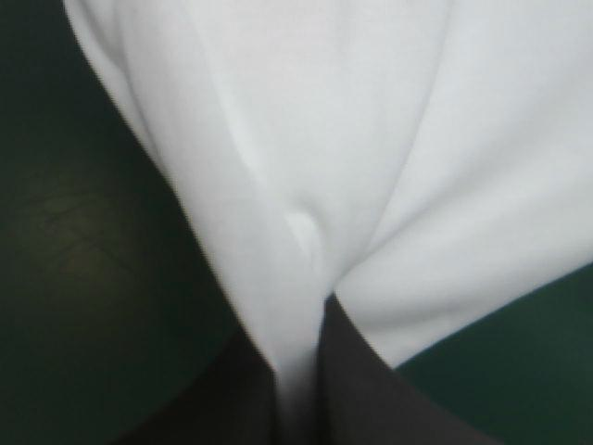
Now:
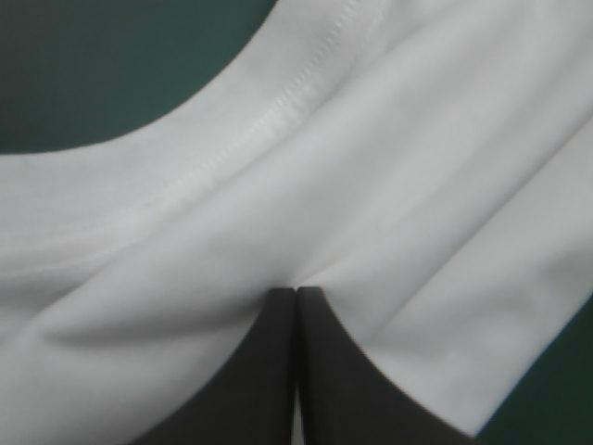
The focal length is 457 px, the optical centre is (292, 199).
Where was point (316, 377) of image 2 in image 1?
on the gripper
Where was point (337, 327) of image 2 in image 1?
on the gripper
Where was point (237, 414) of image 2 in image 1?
on the gripper
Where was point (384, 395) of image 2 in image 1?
on the gripper
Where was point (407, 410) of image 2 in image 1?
on the gripper
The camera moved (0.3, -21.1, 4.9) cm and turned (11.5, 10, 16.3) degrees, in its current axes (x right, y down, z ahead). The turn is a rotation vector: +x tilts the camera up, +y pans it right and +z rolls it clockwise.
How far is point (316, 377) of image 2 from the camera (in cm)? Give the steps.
In image 1: it moves with the camera, so can't triangulate
Estimated depth ≈ 7.7 cm
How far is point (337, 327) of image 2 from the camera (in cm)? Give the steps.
In image 1: it moves with the camera, so can't triangulate
Estimated depth ≈ 9.4 cm
